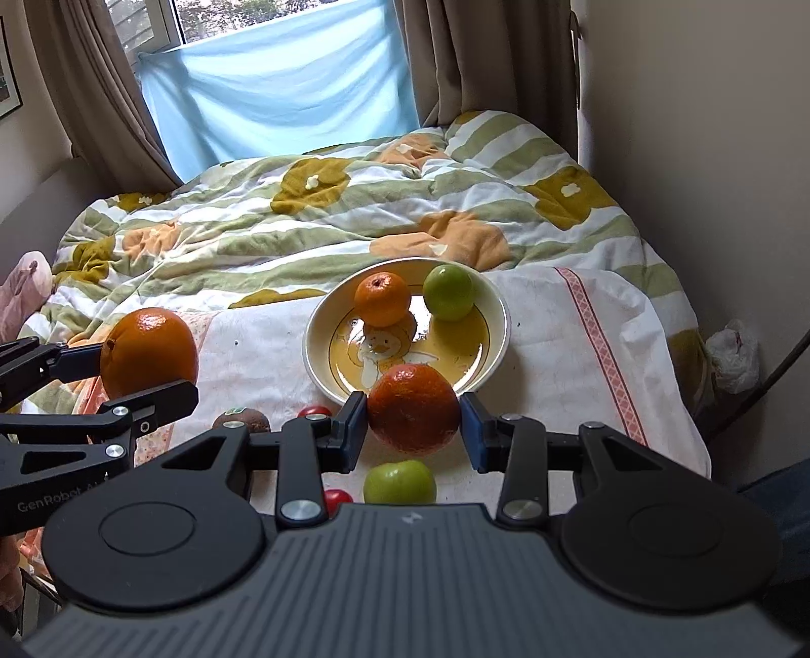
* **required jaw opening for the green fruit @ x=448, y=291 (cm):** 5.3
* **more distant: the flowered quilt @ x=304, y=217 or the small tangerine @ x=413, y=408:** flowered quilt
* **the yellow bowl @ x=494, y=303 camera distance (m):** 0.369
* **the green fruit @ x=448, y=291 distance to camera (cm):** 36.6
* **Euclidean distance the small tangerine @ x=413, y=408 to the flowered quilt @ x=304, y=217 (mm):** 908
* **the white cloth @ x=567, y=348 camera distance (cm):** 35.2
